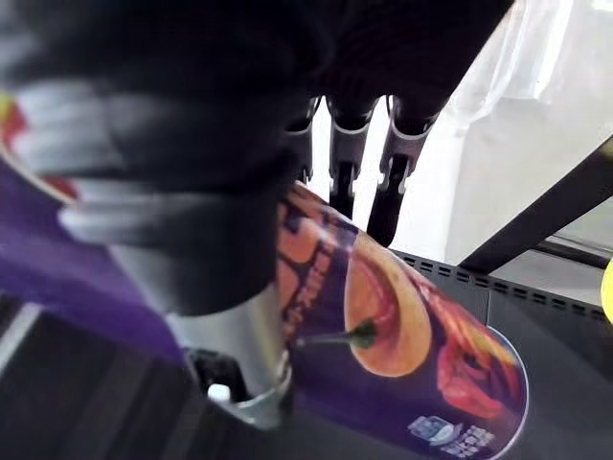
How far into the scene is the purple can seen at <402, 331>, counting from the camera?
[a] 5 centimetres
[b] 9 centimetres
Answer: b
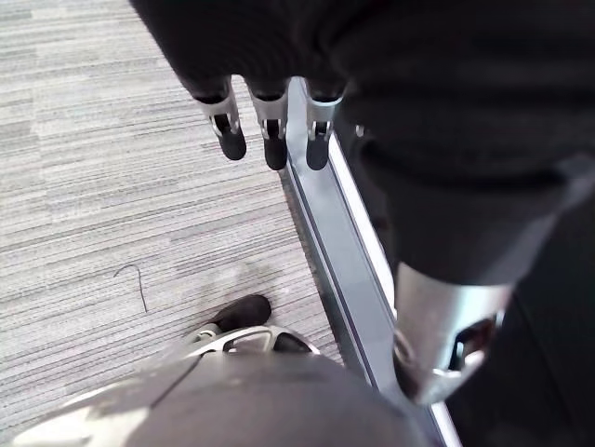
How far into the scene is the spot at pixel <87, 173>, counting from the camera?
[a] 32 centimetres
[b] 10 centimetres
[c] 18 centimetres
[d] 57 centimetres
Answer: d
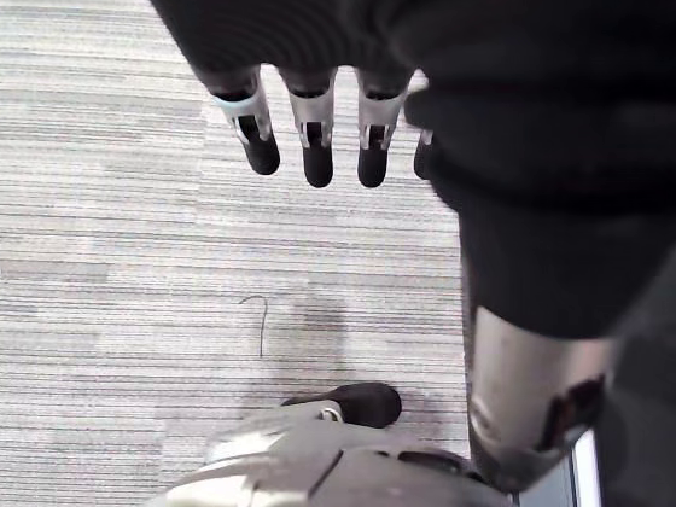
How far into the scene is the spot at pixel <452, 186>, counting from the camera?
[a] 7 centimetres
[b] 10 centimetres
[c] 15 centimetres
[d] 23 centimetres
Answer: a
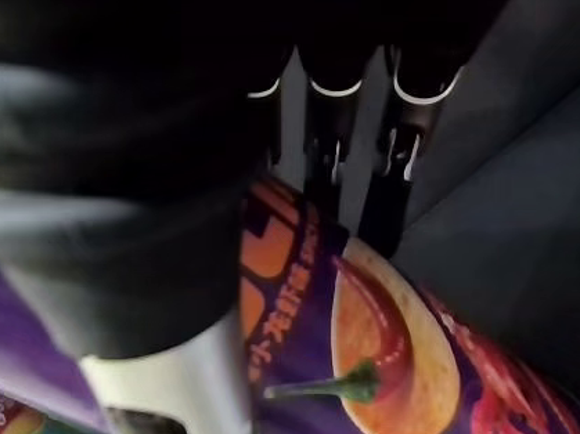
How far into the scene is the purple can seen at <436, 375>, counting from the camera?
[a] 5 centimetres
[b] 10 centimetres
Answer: b
